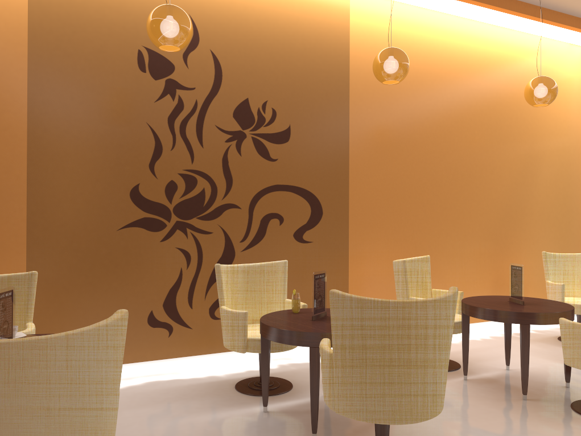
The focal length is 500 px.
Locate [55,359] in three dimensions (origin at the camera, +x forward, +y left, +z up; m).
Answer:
(1.71, 0.80, -0.48)

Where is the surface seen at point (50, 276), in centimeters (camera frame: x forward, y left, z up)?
(419, 199, -48)

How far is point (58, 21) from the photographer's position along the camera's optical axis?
4.21 metres

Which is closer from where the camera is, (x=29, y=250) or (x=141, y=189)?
(x=29, y=250)

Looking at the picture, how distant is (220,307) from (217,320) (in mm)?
801

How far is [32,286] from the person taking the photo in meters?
3.45

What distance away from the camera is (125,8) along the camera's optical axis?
4449 mm

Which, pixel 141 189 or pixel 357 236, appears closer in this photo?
pixel 141 189

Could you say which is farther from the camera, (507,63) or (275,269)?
(507,63)

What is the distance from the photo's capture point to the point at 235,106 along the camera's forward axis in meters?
4.90

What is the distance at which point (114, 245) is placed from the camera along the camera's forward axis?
4.41 m

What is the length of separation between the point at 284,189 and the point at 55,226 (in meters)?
2.14

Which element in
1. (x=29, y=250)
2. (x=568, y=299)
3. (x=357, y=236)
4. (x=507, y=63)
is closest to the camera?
(x=29, y=250)

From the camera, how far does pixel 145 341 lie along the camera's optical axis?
14.8ft

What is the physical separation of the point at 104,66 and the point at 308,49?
2.05 metres

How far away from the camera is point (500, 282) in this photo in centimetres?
649

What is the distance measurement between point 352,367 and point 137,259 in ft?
8.47

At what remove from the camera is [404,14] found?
5805mm

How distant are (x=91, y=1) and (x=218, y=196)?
1.99 meters

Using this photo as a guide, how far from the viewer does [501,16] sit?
20.2 ft

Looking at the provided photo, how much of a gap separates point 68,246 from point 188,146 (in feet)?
4.47

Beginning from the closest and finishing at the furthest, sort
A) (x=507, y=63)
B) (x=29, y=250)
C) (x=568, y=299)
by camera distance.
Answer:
1. (x=29, y=250)
2. (x=568, y=299)
3. (x=507, y=63)

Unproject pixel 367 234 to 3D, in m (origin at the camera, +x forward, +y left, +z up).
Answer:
(5.58, -0.85, -0.19)
